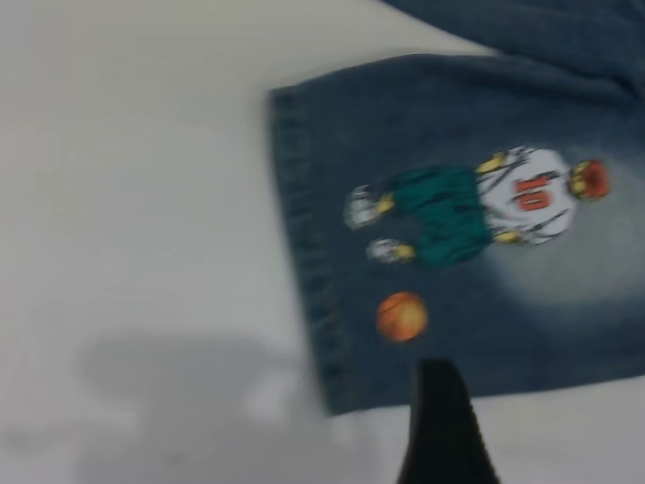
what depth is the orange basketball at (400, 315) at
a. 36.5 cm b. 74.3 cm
a. 36.5 cm
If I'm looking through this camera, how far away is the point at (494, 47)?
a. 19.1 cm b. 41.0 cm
b. 41.0 cm
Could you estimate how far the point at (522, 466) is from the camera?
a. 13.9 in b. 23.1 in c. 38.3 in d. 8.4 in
a. 13.9 in
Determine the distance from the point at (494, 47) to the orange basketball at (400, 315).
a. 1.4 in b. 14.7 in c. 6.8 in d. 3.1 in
c. 6.8 in
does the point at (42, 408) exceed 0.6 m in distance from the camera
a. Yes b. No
b. No
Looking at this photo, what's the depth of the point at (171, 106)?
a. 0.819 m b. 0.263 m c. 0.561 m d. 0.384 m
d. 0.384 m
